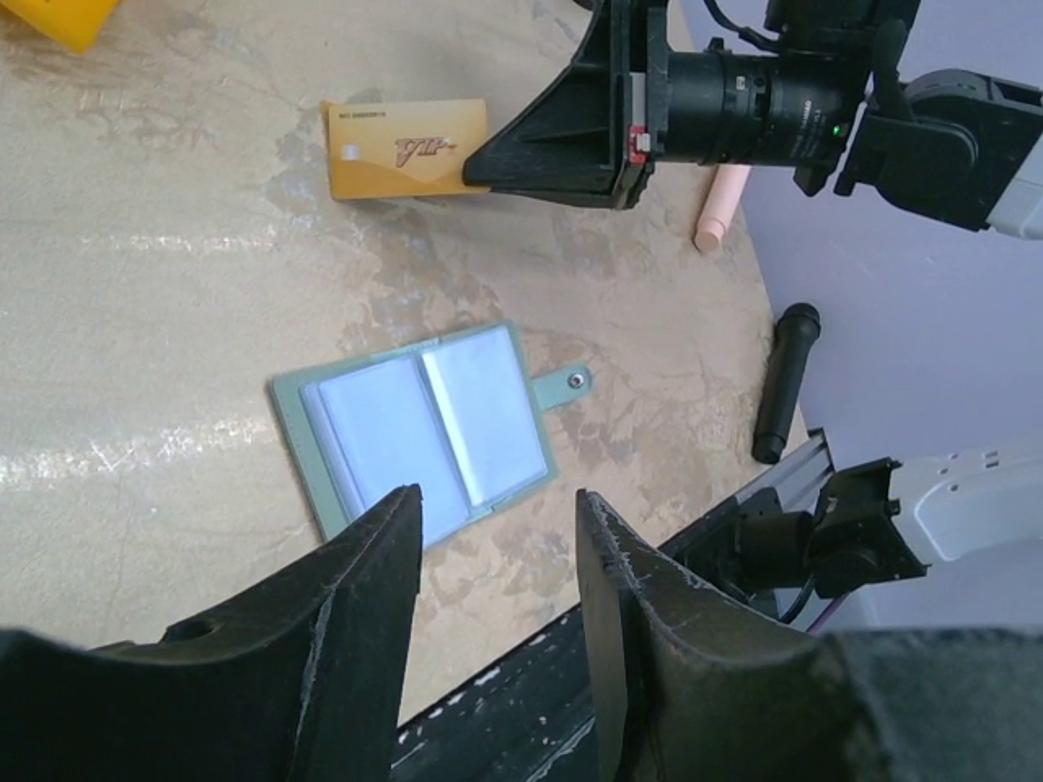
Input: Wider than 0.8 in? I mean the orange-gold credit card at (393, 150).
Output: Yes.
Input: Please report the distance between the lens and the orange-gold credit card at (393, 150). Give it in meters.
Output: 0.338 m.
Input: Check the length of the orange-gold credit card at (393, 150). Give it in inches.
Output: 3.1 in.
